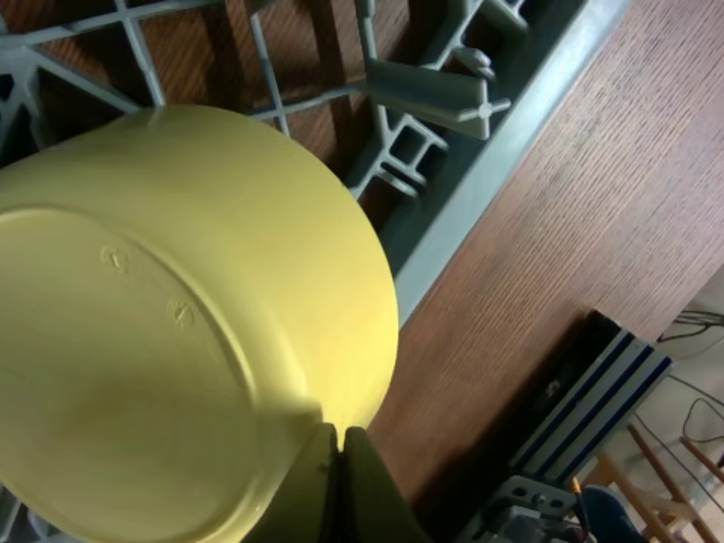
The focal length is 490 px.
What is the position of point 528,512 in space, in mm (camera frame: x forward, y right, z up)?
(293, 98, -142)

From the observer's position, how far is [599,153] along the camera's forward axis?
0.24 m

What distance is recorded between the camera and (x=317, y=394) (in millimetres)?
99

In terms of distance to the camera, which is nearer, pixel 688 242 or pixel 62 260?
pixel 62 260

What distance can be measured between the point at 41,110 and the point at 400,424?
0.23 m

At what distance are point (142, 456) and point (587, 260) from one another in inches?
9.42

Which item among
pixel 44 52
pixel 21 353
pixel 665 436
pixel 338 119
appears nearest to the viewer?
pixel 21 353

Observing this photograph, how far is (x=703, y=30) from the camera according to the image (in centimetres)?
23.0

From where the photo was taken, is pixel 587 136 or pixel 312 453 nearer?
pixel 312 453

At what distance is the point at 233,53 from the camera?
0.568 ft

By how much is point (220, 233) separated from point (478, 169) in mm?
127

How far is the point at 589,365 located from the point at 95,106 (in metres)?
0.27

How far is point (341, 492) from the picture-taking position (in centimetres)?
7.7

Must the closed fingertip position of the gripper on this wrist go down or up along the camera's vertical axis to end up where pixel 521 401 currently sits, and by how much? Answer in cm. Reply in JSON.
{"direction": "down", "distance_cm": 4.4}

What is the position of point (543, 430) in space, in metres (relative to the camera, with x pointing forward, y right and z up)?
(0.286, 0.104, -0.091)

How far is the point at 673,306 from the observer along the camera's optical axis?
0.30m

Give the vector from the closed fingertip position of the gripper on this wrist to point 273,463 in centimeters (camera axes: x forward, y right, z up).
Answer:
(0.1, -1.2, -0.3)

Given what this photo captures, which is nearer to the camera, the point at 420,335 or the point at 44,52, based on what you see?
the point at 44,52

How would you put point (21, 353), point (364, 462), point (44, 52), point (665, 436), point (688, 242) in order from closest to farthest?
1. point (364, 462)
2. point (21, 353)
3. point (44, 52)
4. point (688, 242)
5. point (665, 436)

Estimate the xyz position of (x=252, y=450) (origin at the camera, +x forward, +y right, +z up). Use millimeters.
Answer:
(95, -21, -35)

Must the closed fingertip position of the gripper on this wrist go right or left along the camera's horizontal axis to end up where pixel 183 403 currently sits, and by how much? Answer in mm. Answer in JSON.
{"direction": "left", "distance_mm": 30}

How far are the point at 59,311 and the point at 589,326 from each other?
0.885 feet

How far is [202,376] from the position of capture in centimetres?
9.2

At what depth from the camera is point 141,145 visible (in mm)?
99

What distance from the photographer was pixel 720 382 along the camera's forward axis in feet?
4.92

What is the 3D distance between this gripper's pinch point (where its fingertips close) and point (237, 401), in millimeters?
21

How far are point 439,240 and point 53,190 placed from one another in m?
0.14
